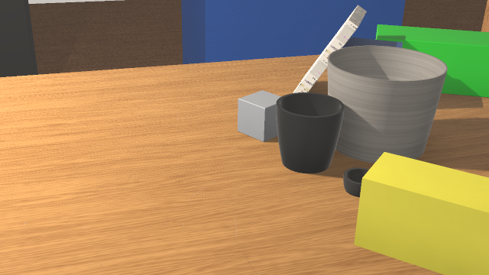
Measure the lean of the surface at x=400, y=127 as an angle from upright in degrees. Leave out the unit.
6
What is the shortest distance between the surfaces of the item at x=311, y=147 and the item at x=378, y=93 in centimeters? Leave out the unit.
0.6
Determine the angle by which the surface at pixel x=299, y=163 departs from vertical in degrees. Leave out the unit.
12
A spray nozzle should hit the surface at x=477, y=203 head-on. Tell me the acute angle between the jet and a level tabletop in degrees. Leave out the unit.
90
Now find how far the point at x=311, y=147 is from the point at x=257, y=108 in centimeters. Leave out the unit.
9.8
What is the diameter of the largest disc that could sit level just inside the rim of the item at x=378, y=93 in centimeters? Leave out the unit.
12.0
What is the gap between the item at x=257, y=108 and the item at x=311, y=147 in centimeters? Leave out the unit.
3.0
